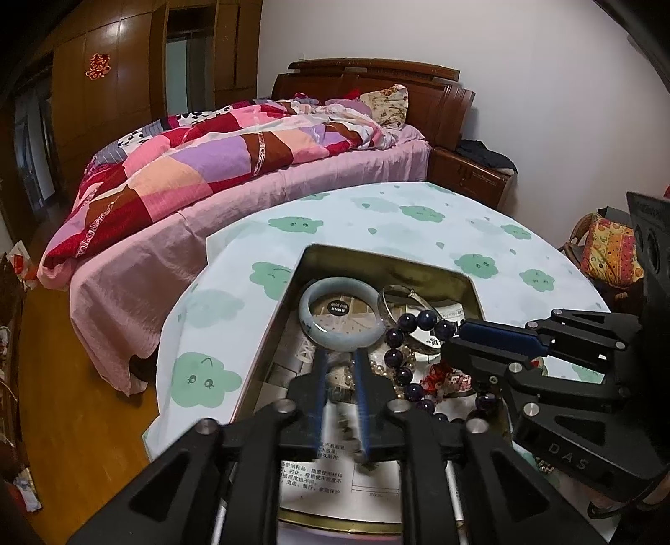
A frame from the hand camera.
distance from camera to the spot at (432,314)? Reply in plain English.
The camera's distance to the spot at (432,314) comes out to 6.6 inches.
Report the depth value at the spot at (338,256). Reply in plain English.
The camera sees the spot at (338,256) at a depth of 8.6 inches.
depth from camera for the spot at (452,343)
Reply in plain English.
The estimated depth of the spot at (452,343) from the camera is 5.1 inches.
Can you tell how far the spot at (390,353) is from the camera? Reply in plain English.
As far as I can tell, the spot at (390,353) is 6.6 inches from the camera.
